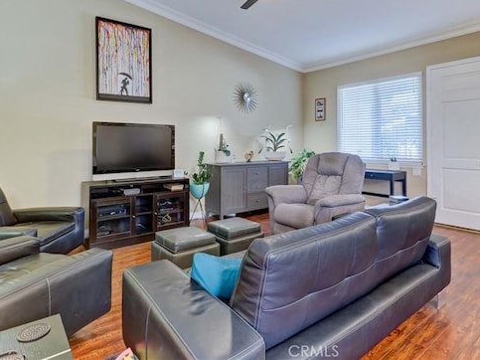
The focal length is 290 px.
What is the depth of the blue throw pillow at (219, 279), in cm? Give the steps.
Edge pixels: (190, 269), (237, 279)
True size ≈ 19.9 cm
Size in the image = √((237 − 190)² + (279 − 269)²) = 48 px
Depth = focal length × true size ÷ size in the image = 290 × 19.9 ÷ 48 = 120.2 cm
